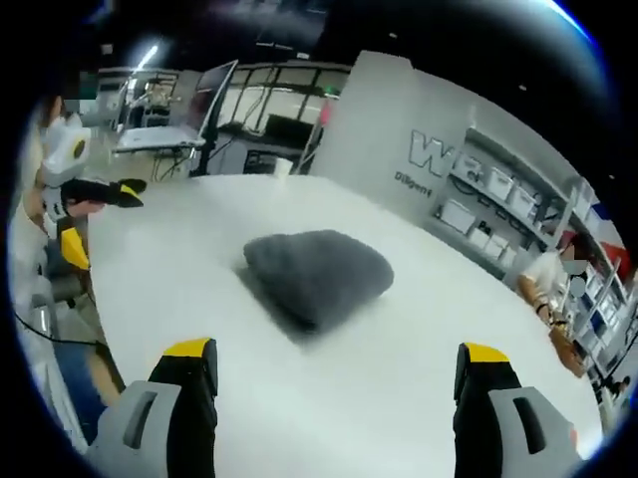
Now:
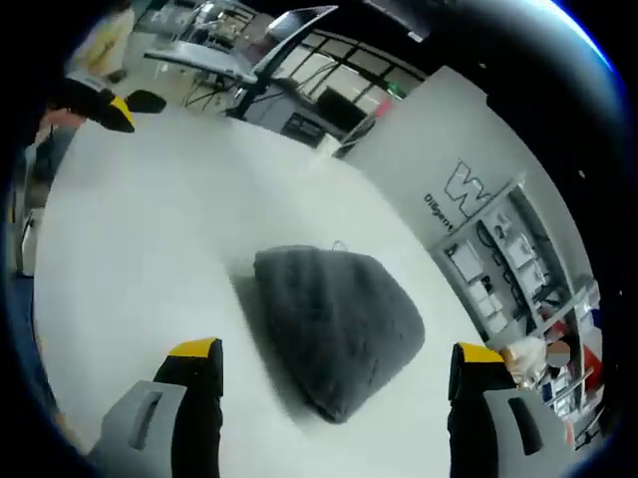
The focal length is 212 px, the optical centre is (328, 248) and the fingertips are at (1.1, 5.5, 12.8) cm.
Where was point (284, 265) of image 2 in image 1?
[261, 247]
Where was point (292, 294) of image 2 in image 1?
[267, 261]
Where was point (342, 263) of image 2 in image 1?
[305, 236]
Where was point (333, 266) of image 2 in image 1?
[298, 240]
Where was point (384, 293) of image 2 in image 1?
[343, 247]
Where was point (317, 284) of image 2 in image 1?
[285, 252]
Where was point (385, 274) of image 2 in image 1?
[343, 236]
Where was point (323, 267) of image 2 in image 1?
[289, 242]
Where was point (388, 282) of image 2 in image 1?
[346, 240]
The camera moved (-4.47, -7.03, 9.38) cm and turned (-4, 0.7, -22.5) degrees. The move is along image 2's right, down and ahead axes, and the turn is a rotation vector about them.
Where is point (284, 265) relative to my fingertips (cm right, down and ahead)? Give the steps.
Match in image 1: (261, 247)
Lens distortion: small
Corrected for the turn = (261, 247) rotated by (4, -0.7, 22.5) degrees = (266, 206)
Shift in y = 206 − 265 = -59 px
Pixels from centre = 206 − 248 = -42 px
Depth = (focal length × move down − pixels from centre × move ahead) / shift = (212 × (-7.03) − (-42) × 9.38) / (-59) = (-1490.36 − (-393.96)) / (-59) = -1096.4 / (-59) = 18.6 cm
Right of the camera = (x − centre x) × depth / focal length = (284 − 328) × 18.6 / 212 = -3.9 cm
Down from the camera = (y − centre y) × depth / focal length = (265 − 248) × 18.6 / 212 = 1.5 cm
Offset = (right, down, depth) − fingertips = (-3.9, 1.5, 18.6) − (1.1, 5.5, 12.8) = (-5.0, -4.0, 5.8) cm
Between the fingers? no
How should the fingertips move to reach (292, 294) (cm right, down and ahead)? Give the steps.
Match in image 1: (267, 261)
Lens distortion: small
Corrected for the turn = (267, 261) rotated by (4, -0.7, 22.5) degrees = (267, 222)
Shift in y = 222 − 294 = -72 px
Pixels from centre = 222 − 248 = -26 px
Depth = (focal length × move down − pixels from centre × move ahead) / shift = (212 × (-7.03) − (-26) × 9.38) / (-72) = (-1490.36 − (-243.88)) / (-72) = -1246.48 / (-72) = 17.3 cm
Right of the camera ≈ -3.1 cm
Down from the camera ≈ 3.9 cm
Offset = (right, down, depth) − fingertips = (-3.1, 3.9, 17.3) − (1.1, 5.5, 12.8) = (-4.2, -1.6, 4.5) cm
Between the fingers? no
